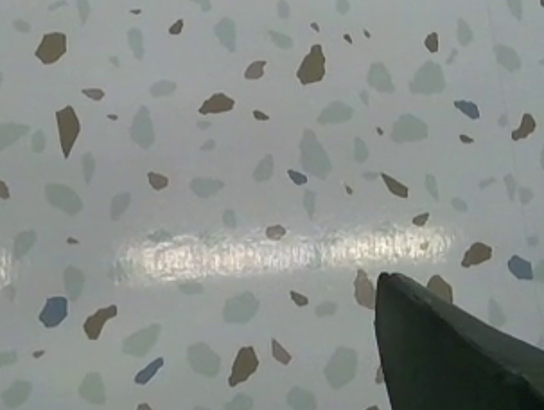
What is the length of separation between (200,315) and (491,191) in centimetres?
17.4

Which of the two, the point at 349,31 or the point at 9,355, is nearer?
the point at 9,355

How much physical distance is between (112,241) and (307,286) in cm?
10.1

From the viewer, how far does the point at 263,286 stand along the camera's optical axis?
356mm

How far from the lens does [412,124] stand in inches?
15.42

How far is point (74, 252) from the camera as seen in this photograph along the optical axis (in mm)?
337

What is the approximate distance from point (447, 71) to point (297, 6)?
0.306 ft

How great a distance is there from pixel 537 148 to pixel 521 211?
3.9 centimetres

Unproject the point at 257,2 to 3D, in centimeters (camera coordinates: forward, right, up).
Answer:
(38.4, -0.8, 11.2)

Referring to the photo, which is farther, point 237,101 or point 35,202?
point 237,101

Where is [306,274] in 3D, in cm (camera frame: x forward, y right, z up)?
(36.2, 1.7, -3.5)

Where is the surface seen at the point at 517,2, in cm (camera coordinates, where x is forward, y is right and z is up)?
(42.3, 14.5, 12.0)

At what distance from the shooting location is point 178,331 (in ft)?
1.12

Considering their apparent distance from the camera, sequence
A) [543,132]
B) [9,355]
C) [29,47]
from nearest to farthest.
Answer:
[9,355] → [29,47] → [543,132]

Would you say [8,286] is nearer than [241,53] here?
Yes

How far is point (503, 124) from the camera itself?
1.329 ft

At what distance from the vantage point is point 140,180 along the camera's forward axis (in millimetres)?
351

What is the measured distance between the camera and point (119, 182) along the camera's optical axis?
1.143 ft

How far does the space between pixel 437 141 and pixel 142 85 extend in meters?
0.16

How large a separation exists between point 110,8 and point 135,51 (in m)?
0.03

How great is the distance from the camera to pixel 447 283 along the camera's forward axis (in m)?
0.38

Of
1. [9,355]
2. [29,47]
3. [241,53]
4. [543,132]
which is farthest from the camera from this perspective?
[543,132]

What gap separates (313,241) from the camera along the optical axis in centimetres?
36.6
